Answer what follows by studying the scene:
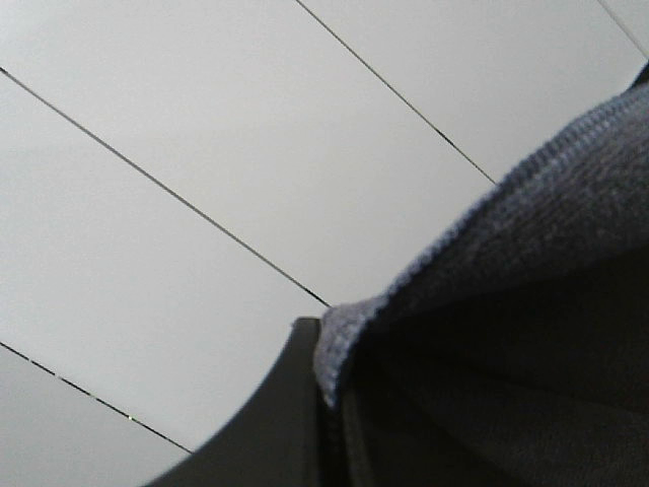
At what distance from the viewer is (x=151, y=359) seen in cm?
85.6

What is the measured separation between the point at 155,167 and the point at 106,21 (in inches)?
9.00

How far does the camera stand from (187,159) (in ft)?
2.675

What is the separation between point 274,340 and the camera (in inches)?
35.19

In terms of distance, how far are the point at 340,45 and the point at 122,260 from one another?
19.74 inches

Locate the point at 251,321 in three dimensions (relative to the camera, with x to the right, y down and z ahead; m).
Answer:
(-0.124, 0.175, 0.879)

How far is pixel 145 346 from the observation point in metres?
0.850

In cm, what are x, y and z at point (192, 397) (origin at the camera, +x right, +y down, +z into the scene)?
(-22.8, 30.7, 88.0)

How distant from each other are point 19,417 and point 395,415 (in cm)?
94.5

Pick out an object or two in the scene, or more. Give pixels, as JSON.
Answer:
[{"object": "towel", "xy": [527, 232]}]

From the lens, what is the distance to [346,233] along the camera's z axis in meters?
0.885

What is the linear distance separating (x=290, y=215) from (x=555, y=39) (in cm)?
56.3

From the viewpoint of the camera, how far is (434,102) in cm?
87.7

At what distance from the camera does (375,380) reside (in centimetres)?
8.7

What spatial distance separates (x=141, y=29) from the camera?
781 millimetres
